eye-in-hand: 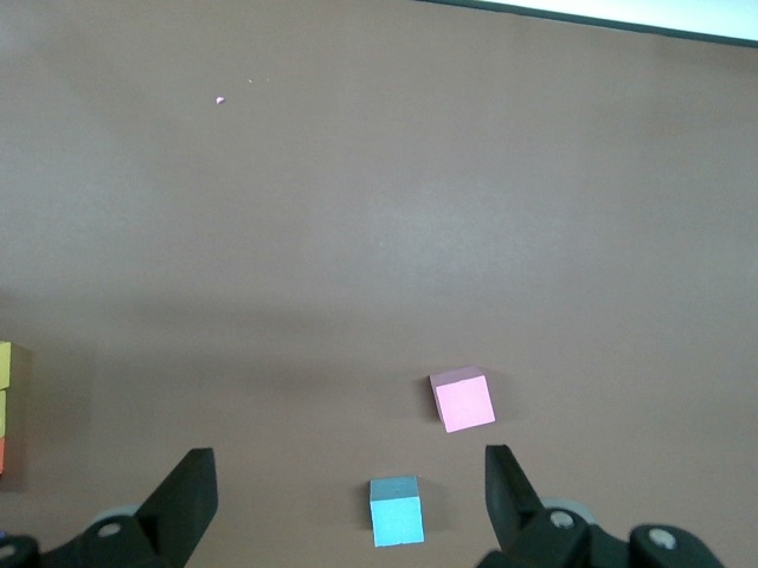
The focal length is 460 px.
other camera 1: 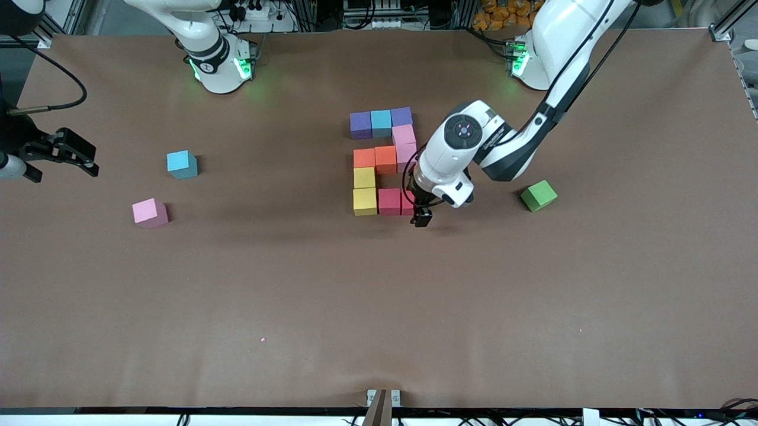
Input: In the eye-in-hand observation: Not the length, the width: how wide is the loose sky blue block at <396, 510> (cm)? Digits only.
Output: 6.1
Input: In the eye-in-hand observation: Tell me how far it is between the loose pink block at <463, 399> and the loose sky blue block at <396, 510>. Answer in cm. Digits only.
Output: 15.9
